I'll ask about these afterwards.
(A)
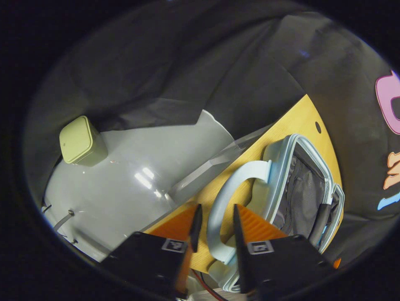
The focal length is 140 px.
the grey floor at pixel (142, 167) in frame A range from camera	771 mm
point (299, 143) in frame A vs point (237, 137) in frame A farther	point (237, 137) in frame A
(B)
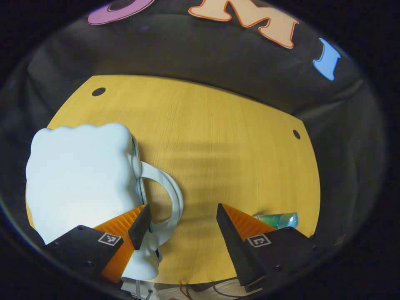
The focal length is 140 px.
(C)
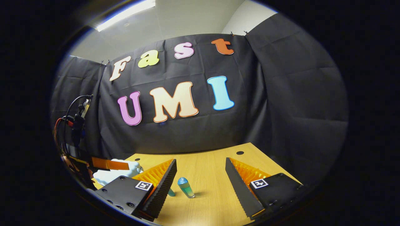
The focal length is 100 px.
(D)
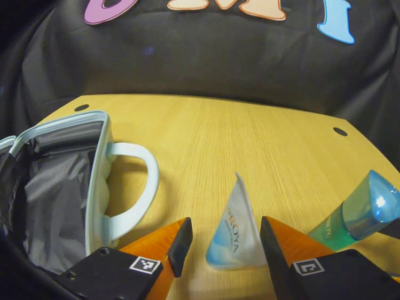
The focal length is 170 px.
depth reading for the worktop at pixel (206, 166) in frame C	576 mm
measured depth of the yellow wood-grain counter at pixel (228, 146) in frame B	367 mm
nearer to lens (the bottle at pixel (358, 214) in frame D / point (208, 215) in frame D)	the bottle at pixel (358, 214) in frame D
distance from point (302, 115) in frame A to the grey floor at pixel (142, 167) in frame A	859 mm
